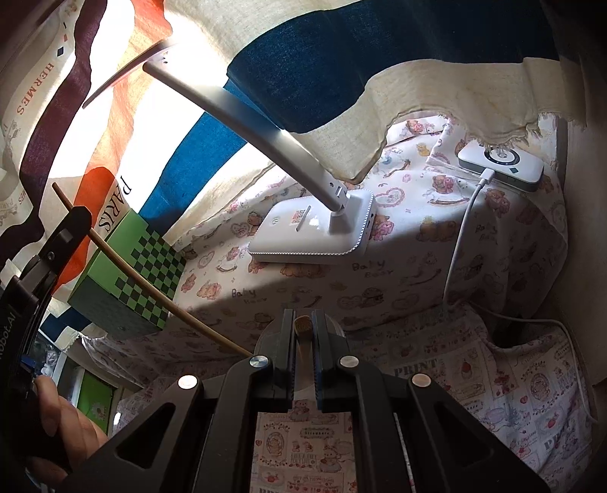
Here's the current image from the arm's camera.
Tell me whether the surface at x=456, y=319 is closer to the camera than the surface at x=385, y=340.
Yep
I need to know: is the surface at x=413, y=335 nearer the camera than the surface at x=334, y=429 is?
Nope
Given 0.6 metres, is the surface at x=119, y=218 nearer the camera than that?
Yep
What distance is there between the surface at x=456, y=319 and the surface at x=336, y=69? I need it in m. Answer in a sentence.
The surface at x=336, y=69 lies at a distance from the surface at x=456, y=319 of about 0.29 metres.
